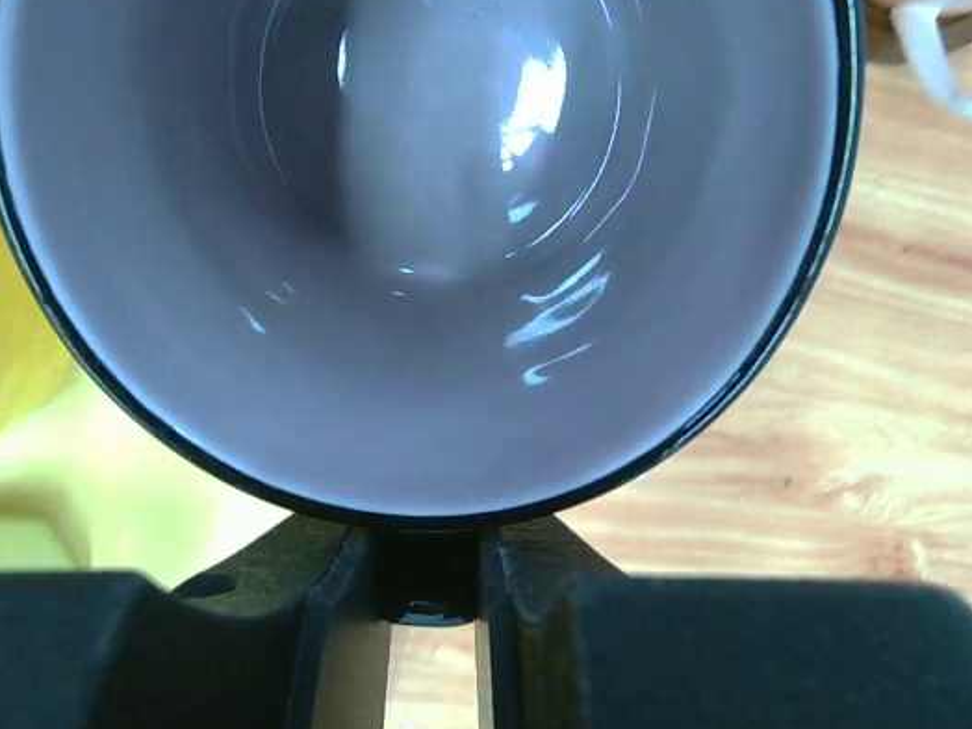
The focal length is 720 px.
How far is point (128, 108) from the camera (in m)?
0.089
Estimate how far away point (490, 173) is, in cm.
13.8
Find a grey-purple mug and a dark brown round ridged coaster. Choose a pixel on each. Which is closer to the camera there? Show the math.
Grey-purple mug: at (425, 219), depth: about 13.7 cm
Dark brown round ridged coaster: at (965, 28), depth: about 26.2 cm
Compare the depths: 13.7 < 26.2
Closer to the camera: grey-purple mug
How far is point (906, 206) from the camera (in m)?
0.284
